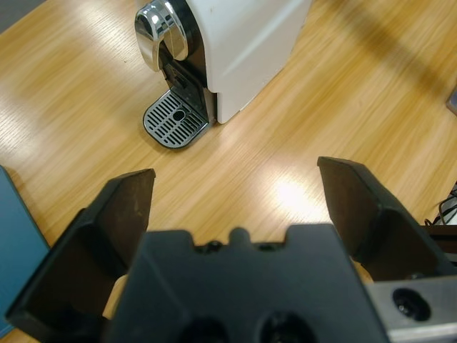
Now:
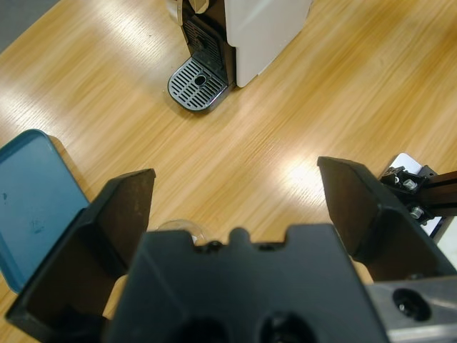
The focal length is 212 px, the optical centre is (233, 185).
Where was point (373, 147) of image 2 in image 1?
hidden
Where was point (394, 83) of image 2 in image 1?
[372, 125]
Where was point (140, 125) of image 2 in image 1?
[111, 159]
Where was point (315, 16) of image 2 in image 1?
[298, 53]
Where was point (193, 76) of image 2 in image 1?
[172, 111]
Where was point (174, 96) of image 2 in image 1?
[150, 131]
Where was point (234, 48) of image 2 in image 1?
[215, 94]
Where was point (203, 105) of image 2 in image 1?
[181, 142]
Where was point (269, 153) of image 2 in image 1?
[249, 193]
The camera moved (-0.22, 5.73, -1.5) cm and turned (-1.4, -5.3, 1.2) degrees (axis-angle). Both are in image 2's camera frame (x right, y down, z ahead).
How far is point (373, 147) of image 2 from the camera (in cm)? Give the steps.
Same point in image 1: hidden, so can't triangulate
Depth ≈ 35.5 cm
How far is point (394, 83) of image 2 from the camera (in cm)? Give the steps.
Same point in image 1: (372, 125)
Lens distortion: small
Corrected for the turn = (372, 125) rotated by (1.4, 5.3, -1.2) degrees = (402, 112)
Shift in y = 112 − 83 = 29 px
Pixels from centre = 112 − 185 = -73 px
Depth = (focal length × move down − pixels from centre × move ahead) ÷ shift = (212 × 5.73 − (-73) × (-1.5)) ÷ 29 = (1214.76 − 109.5) ÷ 29 = 1105.26 ÷ 29 = 38.1 cm
